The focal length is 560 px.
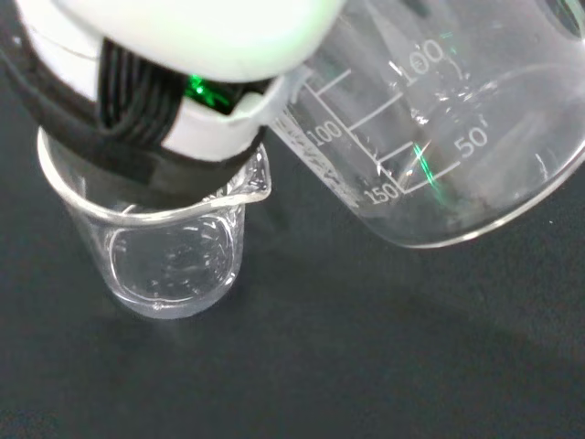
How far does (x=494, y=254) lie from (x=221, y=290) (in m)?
0.141

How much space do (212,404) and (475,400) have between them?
119mm

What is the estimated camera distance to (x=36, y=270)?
0.263 metres

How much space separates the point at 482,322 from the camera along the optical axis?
0.274 metres

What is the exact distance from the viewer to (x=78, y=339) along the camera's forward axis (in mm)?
250

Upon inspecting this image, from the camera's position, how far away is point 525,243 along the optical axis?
0.296m

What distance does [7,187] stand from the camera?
0.281 m

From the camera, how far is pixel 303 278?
275mm

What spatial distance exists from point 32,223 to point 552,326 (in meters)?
0.258

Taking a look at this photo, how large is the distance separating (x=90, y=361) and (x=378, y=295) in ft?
0.446

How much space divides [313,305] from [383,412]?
0.189 feet

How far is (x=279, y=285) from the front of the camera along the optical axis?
27.2 cm

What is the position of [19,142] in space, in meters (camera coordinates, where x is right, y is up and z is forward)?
(-0.144, 0.041, 0.294)

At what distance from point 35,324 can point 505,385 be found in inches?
8.47

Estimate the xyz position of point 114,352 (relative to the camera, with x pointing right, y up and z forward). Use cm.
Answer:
(-8.0, -5.9, 24.9)

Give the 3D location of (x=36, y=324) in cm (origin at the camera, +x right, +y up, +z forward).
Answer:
(-11.6, -4.6, 25.2)

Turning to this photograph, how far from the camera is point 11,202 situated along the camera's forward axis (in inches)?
10.93

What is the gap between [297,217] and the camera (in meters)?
0.290
